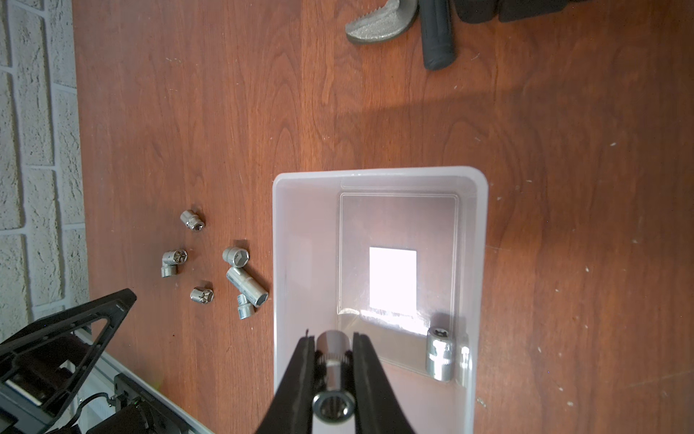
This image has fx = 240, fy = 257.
### Give me the width of the white square, please.
a: 4 cm
b: 2 cm
a: 4 cm

### Check which of the white square and the carried socket is farther from the camera.
a: the carried socket
b: the white square
b: the white square

